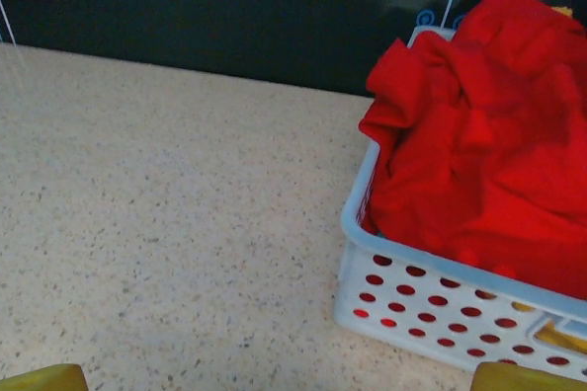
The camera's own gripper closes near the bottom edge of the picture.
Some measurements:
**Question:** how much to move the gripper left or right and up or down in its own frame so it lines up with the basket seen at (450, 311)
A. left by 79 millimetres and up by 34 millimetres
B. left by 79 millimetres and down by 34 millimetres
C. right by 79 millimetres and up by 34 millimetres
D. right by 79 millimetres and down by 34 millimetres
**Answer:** D

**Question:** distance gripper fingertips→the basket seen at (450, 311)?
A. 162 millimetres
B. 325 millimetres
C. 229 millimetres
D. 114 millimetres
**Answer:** D

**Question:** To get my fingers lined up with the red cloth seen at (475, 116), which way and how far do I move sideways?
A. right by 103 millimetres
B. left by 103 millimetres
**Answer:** A

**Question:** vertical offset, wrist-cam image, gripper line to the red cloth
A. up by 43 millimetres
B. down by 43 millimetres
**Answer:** A

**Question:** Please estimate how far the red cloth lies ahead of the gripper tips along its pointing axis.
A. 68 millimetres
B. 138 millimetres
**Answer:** B

